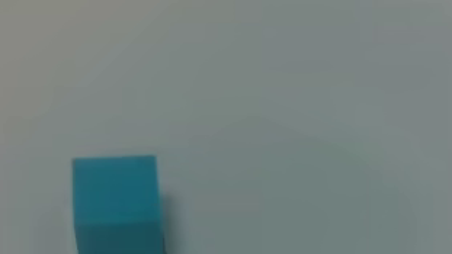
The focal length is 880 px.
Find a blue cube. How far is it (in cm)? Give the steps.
Position in the image: (118, 205)
Edges: (75, 216), (160, 210)
Size in the image = √((160 - 75)² + (216 - 210)²) = 85 px
Real size ≈ 3.9 cm
Distance = focal length × real size / size in the image = 880 × 3.9 / 85 = 40.4 cm
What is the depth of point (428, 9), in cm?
59.6
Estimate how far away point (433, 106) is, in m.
0.537
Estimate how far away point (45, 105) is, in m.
0.508
